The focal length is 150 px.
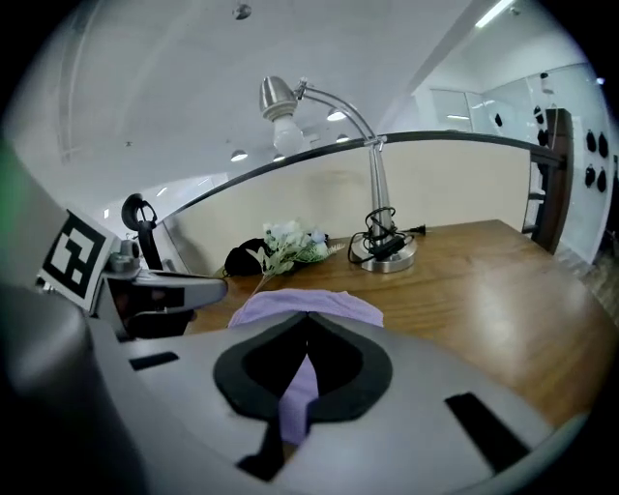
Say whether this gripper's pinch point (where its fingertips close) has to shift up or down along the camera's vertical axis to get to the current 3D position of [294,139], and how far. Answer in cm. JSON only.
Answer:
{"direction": "up", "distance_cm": 21.0}

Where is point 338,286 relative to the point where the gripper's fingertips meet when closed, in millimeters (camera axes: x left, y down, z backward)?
(-66, 36, -169)

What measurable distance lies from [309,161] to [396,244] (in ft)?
1.018

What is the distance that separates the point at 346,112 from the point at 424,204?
323 mm

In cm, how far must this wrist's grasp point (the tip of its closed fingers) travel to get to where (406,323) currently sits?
17.1

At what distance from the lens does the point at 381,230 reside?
0.285 m

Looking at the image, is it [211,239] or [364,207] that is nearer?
[364,207]

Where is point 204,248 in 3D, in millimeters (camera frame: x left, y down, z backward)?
(539, 39, -663)

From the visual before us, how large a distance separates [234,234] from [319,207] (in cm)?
36.9

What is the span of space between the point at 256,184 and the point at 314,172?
0.196 m

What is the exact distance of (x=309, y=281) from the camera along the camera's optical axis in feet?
1.019

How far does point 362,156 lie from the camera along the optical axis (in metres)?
0.340

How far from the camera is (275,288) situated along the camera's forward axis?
1.036ft

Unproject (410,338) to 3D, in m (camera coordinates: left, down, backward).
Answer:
(-0.053, 0.051, -0.059)

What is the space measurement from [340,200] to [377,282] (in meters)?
0.250

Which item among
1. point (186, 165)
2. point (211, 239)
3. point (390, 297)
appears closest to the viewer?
point (390, 297)

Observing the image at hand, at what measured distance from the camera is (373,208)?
0.928 ft

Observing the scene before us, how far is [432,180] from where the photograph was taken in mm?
311

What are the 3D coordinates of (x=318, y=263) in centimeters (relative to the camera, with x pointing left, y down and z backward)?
(-2.5, 5.6, -36.4)

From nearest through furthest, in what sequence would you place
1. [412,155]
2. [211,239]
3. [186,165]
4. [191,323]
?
[191,323], [412,155], [211,239], [186,165]

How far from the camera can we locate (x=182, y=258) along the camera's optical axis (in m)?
0.784

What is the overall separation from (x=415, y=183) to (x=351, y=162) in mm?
185

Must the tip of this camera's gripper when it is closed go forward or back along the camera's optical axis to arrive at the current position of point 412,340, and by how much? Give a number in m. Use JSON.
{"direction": "back", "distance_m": 0.050}

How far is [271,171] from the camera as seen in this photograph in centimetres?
41.7

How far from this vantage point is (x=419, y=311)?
175 mm

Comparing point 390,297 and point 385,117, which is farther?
point 385,117

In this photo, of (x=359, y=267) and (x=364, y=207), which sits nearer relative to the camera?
(x=359, y=267)
